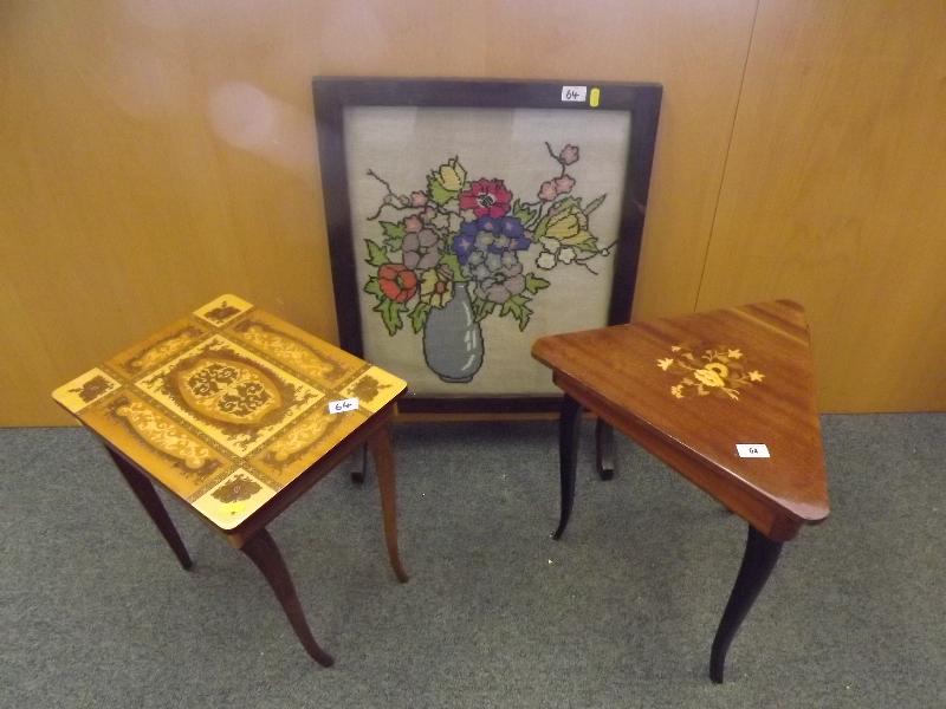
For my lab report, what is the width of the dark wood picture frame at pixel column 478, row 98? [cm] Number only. 48
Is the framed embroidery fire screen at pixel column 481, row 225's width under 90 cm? Yes
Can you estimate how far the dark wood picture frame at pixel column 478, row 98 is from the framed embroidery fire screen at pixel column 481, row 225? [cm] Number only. 21
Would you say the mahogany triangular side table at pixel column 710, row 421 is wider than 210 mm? Yes
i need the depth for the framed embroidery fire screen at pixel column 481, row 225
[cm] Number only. 147
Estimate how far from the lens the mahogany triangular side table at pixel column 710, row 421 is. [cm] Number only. 120
